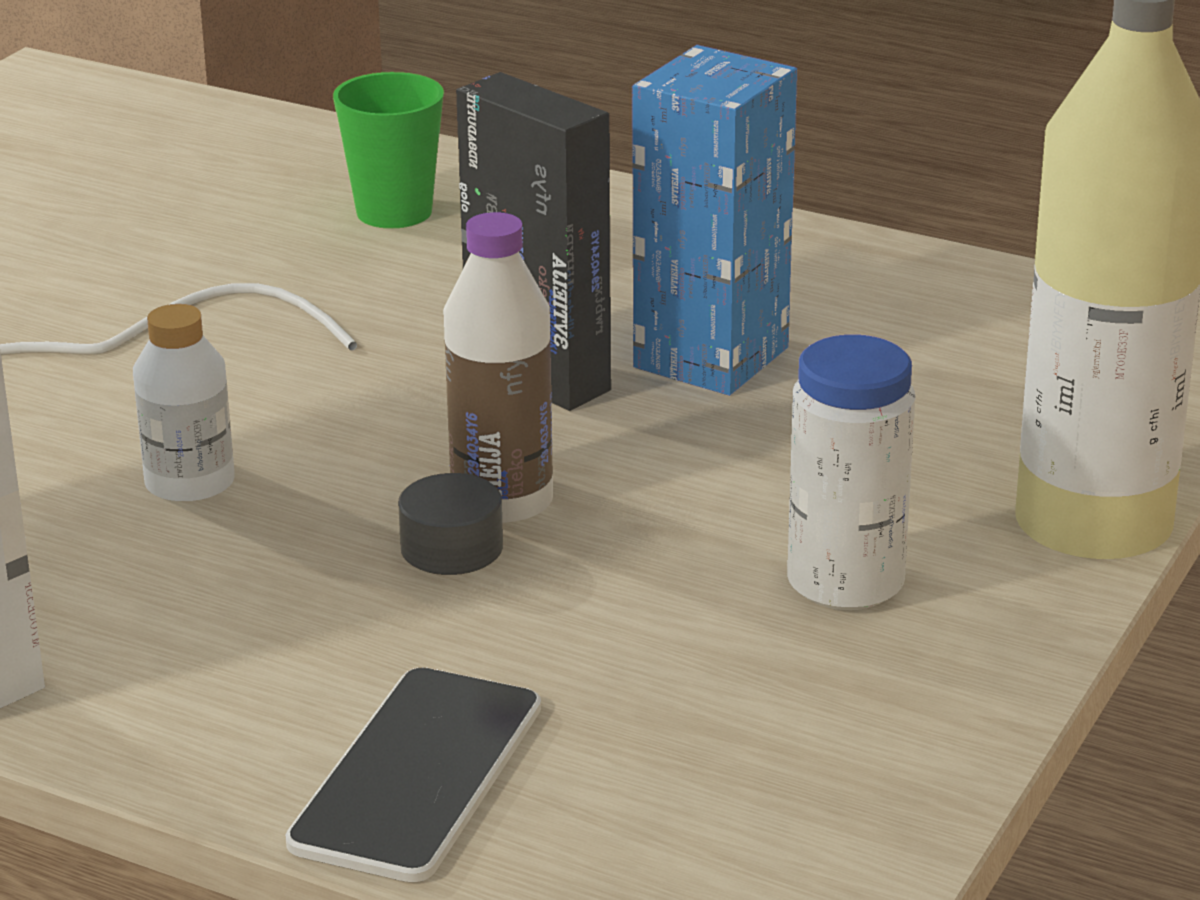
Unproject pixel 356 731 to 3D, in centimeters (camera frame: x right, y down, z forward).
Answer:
(-12.2, 14.1, 137.8)

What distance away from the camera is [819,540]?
1446 millimetres

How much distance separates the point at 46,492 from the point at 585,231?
0.345 m

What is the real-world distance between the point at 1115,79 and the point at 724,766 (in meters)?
0.399

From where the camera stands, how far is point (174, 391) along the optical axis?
1535mm

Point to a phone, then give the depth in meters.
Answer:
(414, 775), 1.333 meters

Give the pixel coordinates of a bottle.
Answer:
(1114, 298)

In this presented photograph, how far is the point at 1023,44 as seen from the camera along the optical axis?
4.118 m

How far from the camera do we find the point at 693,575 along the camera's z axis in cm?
150.0

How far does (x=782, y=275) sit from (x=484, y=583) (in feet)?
1.039

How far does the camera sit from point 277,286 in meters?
1.804

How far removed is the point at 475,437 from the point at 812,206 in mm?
2163

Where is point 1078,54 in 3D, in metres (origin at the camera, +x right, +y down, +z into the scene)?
(0.708, -0.585, 4.082)

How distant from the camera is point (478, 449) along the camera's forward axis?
152.7 cm

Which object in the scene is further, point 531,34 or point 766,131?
point 531,34

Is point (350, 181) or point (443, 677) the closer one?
point (443, 677)

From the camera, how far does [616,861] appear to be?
1.288 m

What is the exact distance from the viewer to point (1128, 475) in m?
1.485

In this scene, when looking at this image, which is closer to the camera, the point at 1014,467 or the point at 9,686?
the point at 9,686
